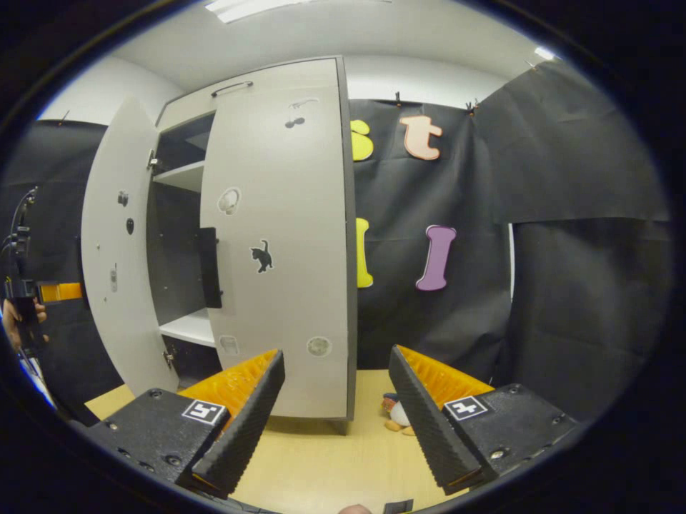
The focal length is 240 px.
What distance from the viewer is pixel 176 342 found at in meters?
0.44

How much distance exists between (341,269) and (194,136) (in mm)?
591

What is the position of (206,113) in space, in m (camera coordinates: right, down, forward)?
(-0.315, -0.393, 0.361)

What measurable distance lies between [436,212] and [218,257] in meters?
0.78

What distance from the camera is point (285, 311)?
0.36m

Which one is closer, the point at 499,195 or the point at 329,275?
the point at 329,275

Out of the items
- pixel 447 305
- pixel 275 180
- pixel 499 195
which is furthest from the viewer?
pixel 447 305

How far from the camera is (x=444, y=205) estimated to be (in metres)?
0.82

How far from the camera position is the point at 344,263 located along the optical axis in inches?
13.90

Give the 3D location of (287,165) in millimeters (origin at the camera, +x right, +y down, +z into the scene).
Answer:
(-92, -177, 349)

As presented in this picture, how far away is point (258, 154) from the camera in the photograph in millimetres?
348

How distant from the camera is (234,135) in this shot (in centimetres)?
34.4

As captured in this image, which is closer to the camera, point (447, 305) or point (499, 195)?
point (499, 195)

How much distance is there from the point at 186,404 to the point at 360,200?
87.4 centimetres

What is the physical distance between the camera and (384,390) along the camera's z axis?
2.378 feet

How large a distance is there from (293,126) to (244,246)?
0.27 meters

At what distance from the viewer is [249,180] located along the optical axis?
1.151 feet

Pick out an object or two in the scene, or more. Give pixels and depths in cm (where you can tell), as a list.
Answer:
- white shelf (186, 328): 43.0 cm
- small penguin-like toy (396, 414)
